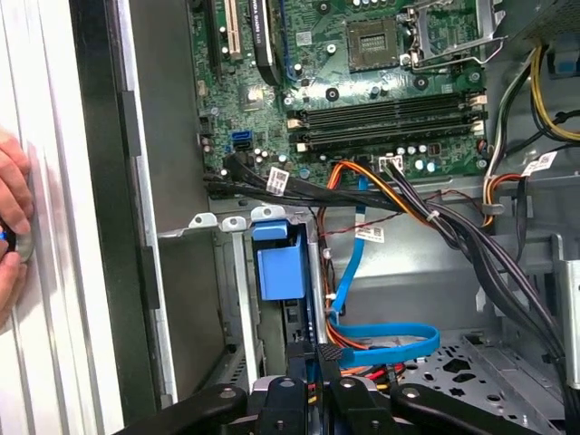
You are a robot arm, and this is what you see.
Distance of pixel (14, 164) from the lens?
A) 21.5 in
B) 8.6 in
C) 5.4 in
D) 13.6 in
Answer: D) 13.6 in
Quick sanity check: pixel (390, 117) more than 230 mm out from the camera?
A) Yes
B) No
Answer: A) Yes
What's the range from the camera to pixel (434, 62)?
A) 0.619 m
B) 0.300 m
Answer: B) 0.300 m
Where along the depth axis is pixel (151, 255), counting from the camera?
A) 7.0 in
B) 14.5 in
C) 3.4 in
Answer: A) 7.0 in
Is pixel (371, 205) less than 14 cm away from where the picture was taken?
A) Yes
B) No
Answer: B) No
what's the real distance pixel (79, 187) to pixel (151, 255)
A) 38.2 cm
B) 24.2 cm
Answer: B) 24.2 cm
